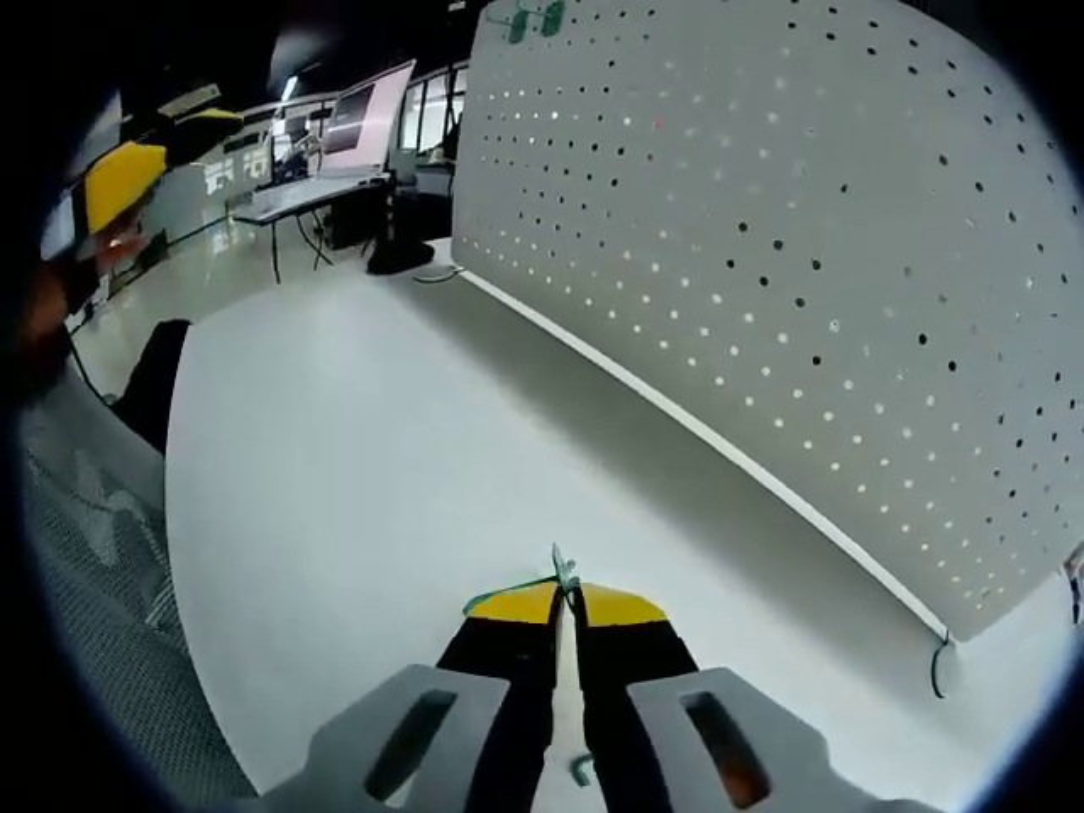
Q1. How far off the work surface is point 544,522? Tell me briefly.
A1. It's 0.0 inches up.

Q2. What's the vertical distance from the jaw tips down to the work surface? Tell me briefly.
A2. The drop is 1.9 inches.

